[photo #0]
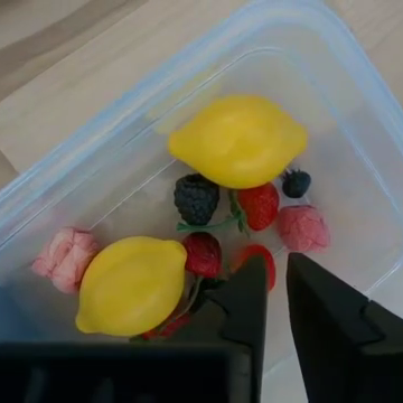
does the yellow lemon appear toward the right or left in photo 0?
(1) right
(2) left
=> 2
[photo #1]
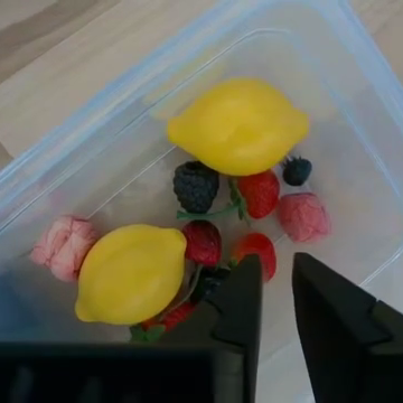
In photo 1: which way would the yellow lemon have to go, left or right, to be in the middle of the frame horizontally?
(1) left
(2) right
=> 2
